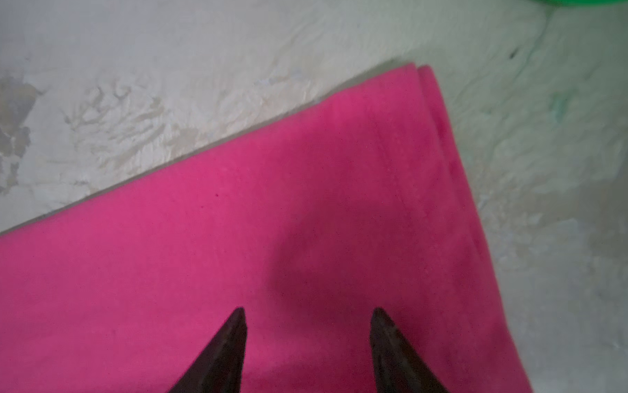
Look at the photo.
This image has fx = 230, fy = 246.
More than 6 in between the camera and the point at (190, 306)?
No
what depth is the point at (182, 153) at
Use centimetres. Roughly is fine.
13 cm
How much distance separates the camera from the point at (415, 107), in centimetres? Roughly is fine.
10 cm
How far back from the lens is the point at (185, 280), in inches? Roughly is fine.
5 in
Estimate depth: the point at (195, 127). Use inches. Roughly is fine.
5 in
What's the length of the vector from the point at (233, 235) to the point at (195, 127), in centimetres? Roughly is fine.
6 cm
